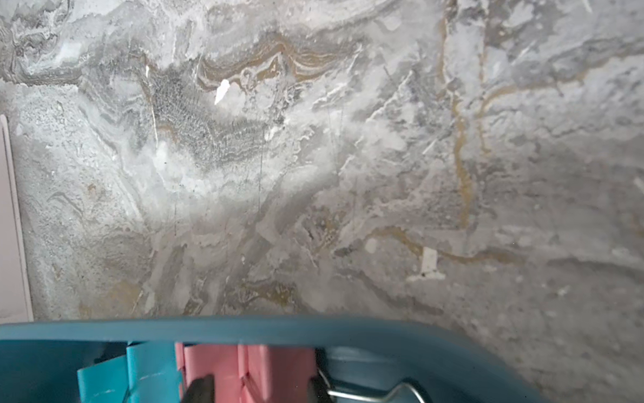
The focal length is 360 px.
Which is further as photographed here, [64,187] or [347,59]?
[64,187]

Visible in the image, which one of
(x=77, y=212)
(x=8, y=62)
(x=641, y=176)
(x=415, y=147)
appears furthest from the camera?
(x=8, y=62)

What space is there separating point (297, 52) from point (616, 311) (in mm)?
134

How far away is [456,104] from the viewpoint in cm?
13.3

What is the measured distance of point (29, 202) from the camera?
0.795 ft

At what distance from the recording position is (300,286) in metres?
0.151

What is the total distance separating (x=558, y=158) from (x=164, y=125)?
174 millimetres

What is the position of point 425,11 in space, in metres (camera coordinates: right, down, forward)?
(0.036, -0.065, 0.140)

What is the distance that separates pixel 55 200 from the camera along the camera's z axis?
22.8 cm

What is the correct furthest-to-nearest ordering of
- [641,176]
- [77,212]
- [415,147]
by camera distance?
[77,212]
[415,147]
[641,176]

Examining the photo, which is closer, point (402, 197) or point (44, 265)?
point (402, 197)

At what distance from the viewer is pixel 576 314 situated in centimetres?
11.7

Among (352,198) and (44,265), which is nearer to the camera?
(352,198)

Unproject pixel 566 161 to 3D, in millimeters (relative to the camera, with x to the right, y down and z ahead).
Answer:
(70, -11, 121)

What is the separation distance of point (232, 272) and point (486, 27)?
0.132m

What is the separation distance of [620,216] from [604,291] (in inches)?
0.77

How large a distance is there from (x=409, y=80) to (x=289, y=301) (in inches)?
3.67

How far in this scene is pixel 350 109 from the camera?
14.8cm

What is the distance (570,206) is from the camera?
0.393ft

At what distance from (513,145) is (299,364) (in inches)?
3.86

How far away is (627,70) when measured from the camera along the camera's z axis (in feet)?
0.385

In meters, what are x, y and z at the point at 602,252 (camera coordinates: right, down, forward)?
(0.076, 0.013, 0.116)

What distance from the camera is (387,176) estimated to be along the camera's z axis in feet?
0.461
